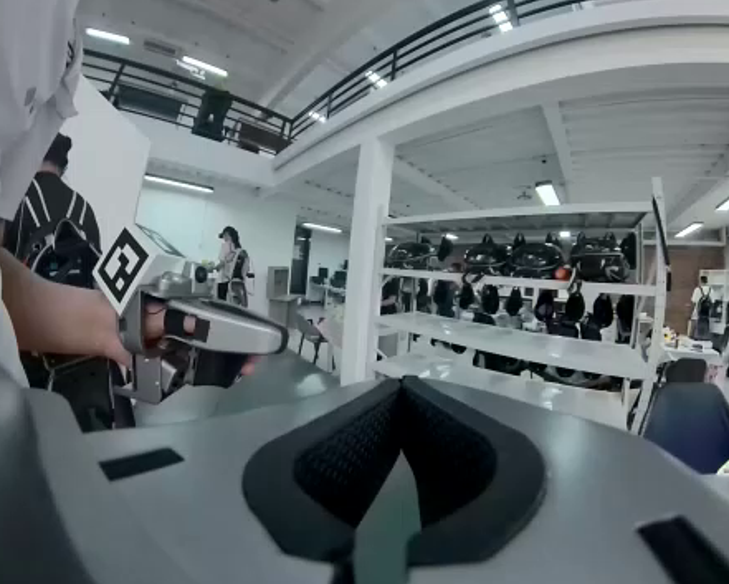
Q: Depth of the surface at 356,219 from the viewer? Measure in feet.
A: The depth is 7.3 feet.
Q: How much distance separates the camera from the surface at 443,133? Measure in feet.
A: Roughly 7.0 feet.
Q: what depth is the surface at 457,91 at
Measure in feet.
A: The depth is 4.5 feet.
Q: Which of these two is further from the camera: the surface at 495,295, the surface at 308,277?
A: It's the surface at 308,277.
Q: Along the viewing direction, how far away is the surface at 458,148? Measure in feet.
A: The surface at 458,148 sits about 7.8 feet away.
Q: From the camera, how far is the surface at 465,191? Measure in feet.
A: Depth: 11.7 feet.
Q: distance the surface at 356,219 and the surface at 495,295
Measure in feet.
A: My estimate is 4.6 feet.
